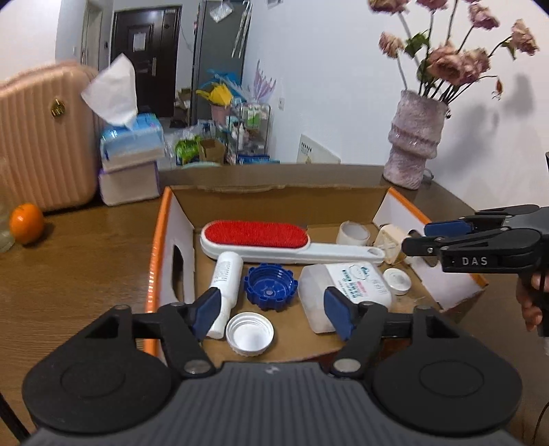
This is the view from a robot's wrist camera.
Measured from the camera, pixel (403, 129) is 0.511 m away.
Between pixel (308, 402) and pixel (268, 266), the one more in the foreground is pixel (308, 402).
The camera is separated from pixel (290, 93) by 1.561 m.
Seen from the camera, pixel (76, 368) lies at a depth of 0.045 m.
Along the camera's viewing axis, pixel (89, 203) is 0.358 m out.
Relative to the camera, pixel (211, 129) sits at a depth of 2.488 m.
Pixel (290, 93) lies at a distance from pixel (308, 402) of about 1.795 m.
